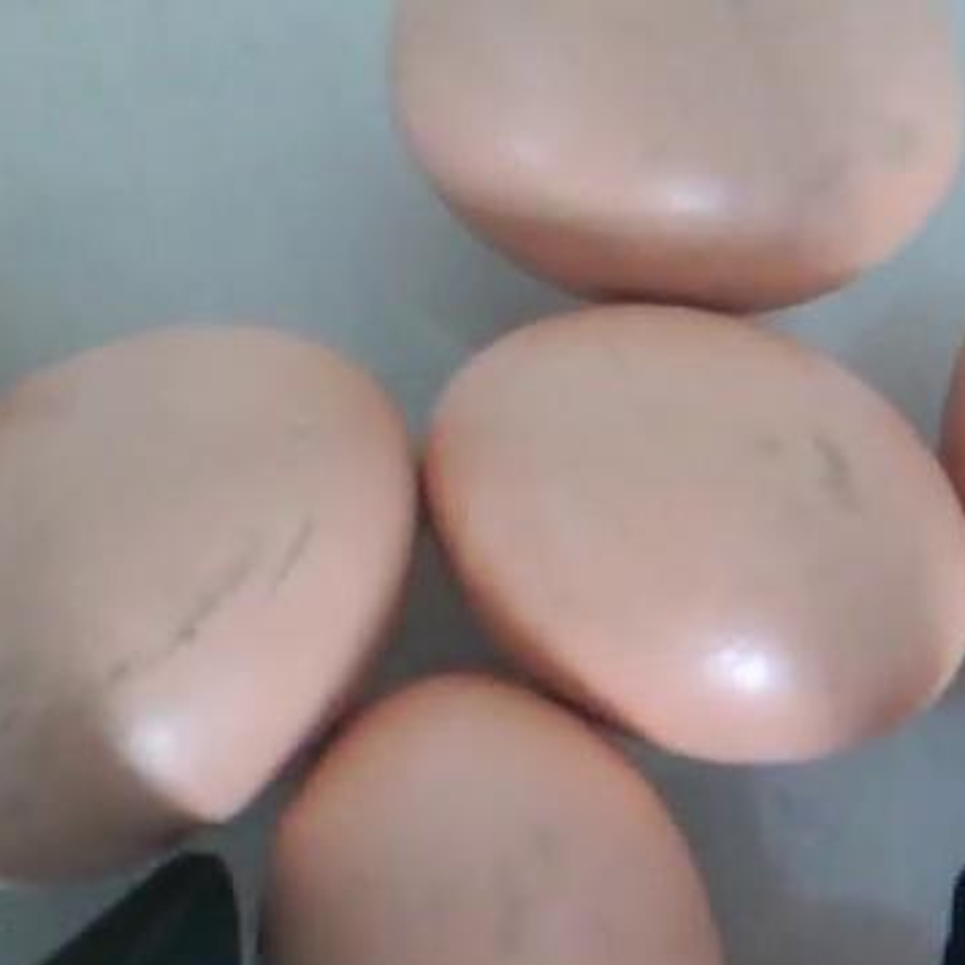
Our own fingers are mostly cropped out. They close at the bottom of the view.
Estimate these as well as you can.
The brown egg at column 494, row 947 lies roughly 1.6 cm from the fingertips.
